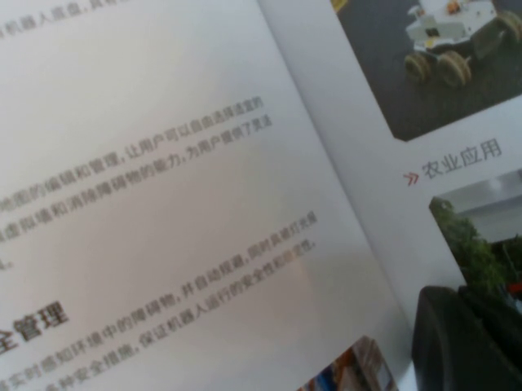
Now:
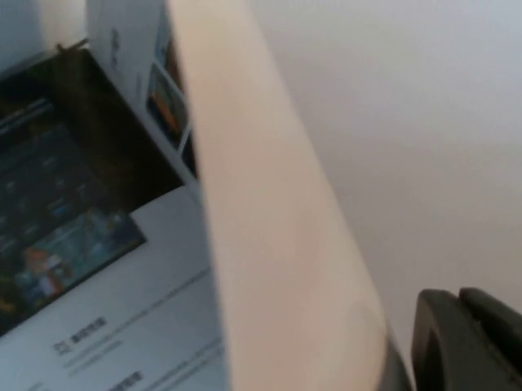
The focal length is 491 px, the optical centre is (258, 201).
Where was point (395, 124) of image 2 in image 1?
out of view
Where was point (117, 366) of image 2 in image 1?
out of view
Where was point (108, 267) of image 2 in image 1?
out of view
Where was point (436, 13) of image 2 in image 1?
out of view
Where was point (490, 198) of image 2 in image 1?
out of view
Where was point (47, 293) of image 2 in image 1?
out of view
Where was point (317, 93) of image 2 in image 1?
out of view
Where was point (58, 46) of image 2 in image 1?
out of view
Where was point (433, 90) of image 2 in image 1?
out of view
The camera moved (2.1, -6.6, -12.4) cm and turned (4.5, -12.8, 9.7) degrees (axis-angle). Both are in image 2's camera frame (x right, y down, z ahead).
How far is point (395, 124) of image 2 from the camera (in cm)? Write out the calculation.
Match in image 1: out of view, so can't triangulate
Estimated depth ≈ 26.5 cm
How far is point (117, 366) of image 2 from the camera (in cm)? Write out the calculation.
Match in image 1: out of view, so can't triangulate
Estimated depth ≈ 23.2 cm
